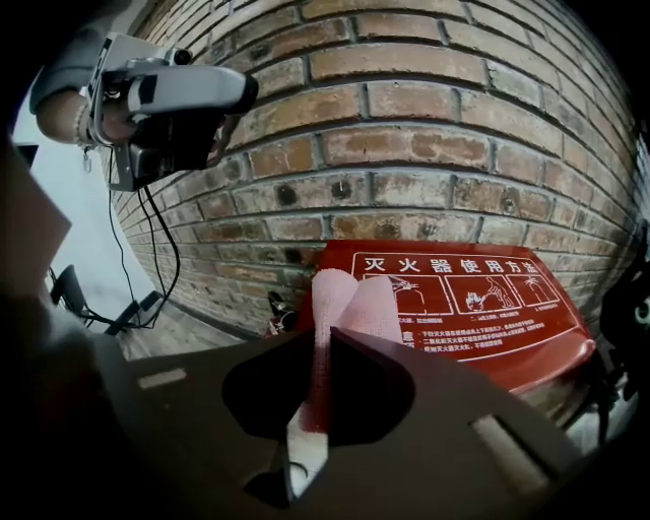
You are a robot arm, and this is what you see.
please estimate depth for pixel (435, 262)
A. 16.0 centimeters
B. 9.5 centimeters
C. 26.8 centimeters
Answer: A
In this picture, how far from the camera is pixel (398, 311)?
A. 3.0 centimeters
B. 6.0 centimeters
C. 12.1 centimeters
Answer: C
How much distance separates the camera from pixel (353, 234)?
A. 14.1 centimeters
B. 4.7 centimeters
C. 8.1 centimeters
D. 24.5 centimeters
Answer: D
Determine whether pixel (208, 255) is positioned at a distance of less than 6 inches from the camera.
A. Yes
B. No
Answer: B
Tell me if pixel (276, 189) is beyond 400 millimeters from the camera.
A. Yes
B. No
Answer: B
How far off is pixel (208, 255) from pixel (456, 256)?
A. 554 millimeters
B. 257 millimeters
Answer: A
